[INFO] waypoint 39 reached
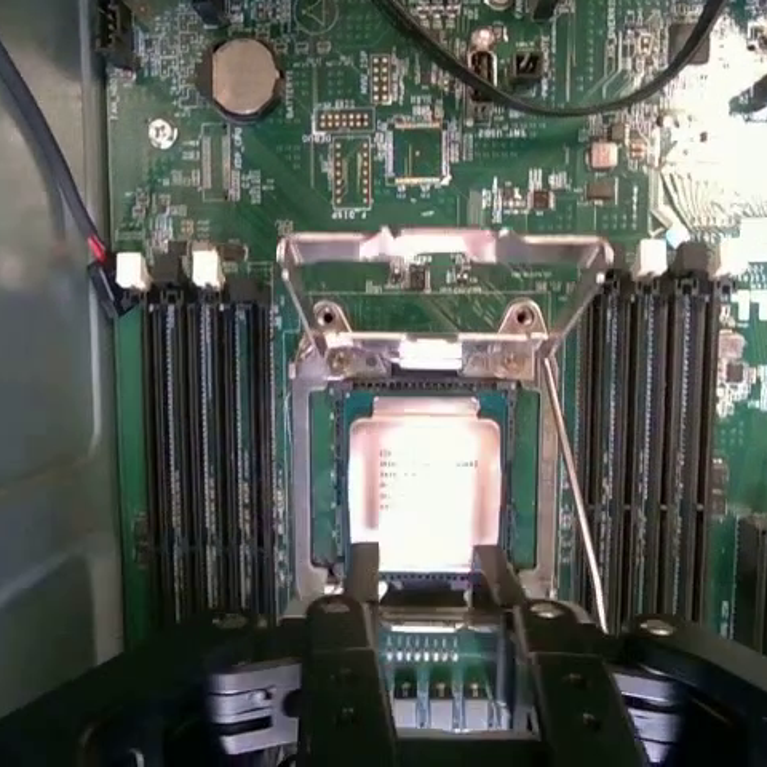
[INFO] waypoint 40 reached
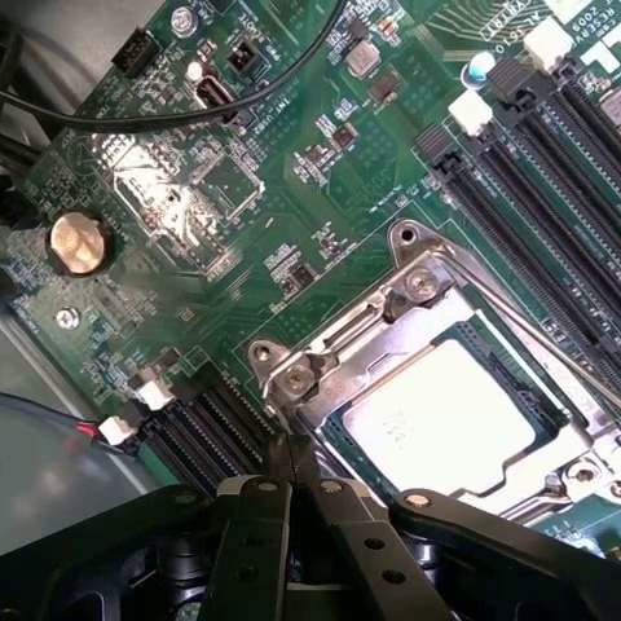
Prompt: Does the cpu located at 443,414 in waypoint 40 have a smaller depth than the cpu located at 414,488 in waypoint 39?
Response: Yes

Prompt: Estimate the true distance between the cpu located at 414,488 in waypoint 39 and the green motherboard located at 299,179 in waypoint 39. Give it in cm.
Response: 9.4 centimeters

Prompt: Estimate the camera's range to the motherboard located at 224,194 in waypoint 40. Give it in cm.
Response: 15.6 centimeters

